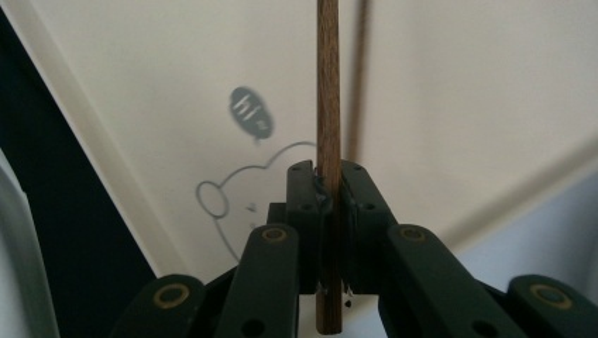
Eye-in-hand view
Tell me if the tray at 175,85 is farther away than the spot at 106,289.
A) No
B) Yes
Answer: A
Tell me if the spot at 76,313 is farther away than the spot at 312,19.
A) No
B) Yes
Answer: B
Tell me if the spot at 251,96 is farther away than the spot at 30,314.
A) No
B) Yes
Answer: A
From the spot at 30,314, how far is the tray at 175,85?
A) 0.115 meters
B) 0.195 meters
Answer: B
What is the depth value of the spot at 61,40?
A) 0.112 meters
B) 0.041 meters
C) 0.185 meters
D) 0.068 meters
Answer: C
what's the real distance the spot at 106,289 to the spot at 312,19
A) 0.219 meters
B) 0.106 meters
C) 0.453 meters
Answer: A
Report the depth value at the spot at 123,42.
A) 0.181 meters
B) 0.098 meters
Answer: A
